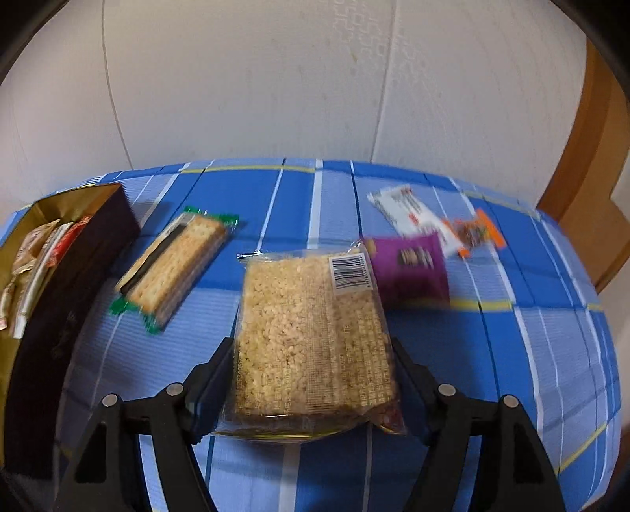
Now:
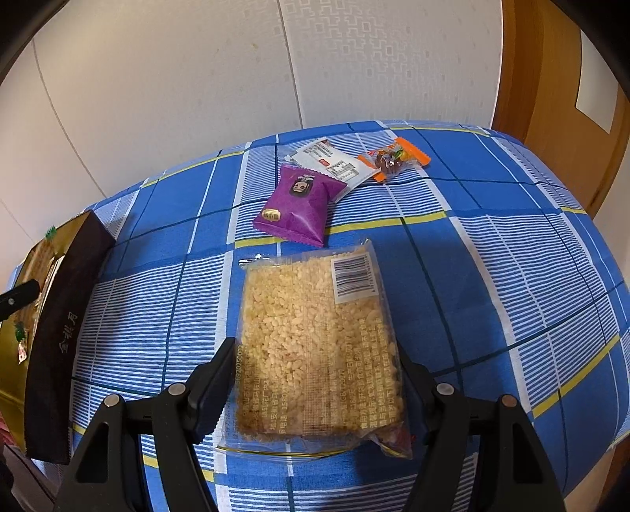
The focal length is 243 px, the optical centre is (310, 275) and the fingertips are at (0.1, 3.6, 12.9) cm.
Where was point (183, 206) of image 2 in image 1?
[238, 216]
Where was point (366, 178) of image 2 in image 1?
[454, 251]
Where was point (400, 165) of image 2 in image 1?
[481, 244]
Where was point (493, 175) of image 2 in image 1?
[543, 265]
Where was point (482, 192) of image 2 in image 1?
[536, 284]
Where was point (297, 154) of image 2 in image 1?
[382, 197]
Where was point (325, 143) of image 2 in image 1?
[412, 195]
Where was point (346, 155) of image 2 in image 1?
[435, 218]
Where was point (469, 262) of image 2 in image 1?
[524, 358]
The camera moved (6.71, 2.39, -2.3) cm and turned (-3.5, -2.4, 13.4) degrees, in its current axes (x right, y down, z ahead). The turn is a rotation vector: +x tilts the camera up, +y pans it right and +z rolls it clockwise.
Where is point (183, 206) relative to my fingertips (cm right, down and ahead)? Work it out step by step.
Match in image 1: (238, 216)
Lens distortion: too large to triangulate
Depth by eye: about 22.0 cm
Right of the camera: about -13.2 cm
Down from the camera: about -7.1 cm
Offset = (right, down, depth) - fingertips = (-13.2, -7.1, 22.0) - (0.1, 3.6, 12.9) = (-13.3, -10.7, 9.1) cm
Would the fingertips close on that exact spot? no
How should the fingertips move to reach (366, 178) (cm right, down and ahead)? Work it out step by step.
Match in image 1: (454, 251)
Lens distortion: too large to triangulate
Depth by eye: about 18.4 cm
Right of the camera: about 4.7 cm
Down from the camera: about -8.0 cm
Offset = (right, down, depth) - fingertips = (4.7, -8.0, 18.4) - (0.1, 3.6, 12.9) = (4.6, -11.6, 5.5) cm
Would the fingertips close on that exact spot? no
